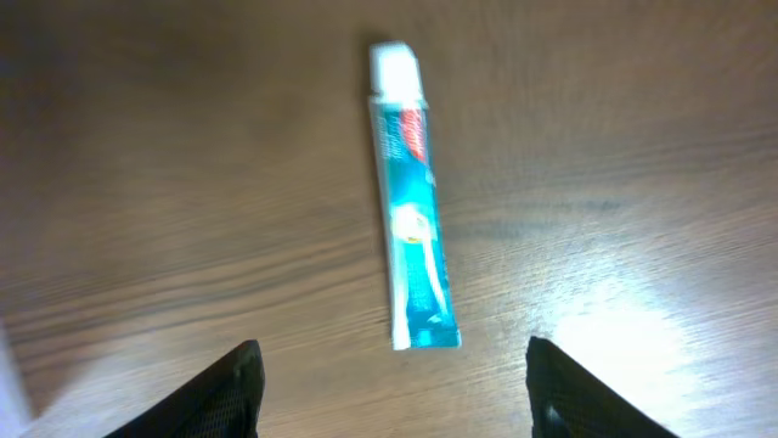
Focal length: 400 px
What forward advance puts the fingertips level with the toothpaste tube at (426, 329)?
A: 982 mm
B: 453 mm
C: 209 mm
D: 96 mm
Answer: D
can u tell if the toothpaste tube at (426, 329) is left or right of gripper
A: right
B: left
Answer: A
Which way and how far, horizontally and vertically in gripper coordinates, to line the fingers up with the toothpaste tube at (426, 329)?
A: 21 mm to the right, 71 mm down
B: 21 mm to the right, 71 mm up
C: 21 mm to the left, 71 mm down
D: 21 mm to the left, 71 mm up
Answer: A
